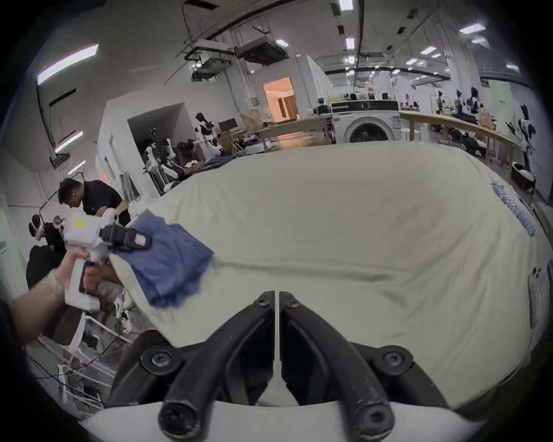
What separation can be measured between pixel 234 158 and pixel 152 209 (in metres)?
0.774

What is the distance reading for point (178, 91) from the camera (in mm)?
3316

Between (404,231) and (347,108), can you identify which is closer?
(404,231)

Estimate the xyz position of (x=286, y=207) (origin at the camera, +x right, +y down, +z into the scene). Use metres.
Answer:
(0.026, -0.036, 0.415)

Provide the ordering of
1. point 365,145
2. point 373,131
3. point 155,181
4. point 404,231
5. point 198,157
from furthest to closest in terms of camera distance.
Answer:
point 198,157, point 155,181, point 373,131, point 365,145, point 404,231

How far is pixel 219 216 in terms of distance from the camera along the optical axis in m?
0.467

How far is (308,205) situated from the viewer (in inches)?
15.61

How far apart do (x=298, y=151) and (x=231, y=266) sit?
83.6 centimetres

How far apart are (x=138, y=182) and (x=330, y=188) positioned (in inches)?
173.49

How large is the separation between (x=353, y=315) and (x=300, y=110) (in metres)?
6.617

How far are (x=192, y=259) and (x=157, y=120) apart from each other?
6003 mm

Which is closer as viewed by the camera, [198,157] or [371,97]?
[371,97]

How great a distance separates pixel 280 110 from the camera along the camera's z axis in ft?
18.146

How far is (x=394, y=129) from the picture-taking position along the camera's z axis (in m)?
0.973

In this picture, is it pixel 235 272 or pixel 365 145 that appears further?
pixel 365 145

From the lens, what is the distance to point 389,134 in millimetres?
1028

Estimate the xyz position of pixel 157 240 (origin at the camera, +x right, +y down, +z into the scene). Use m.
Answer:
(-0.247, 0.040, 0.281)

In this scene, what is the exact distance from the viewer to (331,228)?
1.006 feet

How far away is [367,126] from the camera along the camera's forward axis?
1.074 metres

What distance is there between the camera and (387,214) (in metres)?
0.292

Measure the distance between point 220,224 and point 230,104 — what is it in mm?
6610

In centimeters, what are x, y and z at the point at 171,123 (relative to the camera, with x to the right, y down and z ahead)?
(-351.7, -328.2, 412.7)

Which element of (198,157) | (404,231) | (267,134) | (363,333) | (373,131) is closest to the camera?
(363,333)
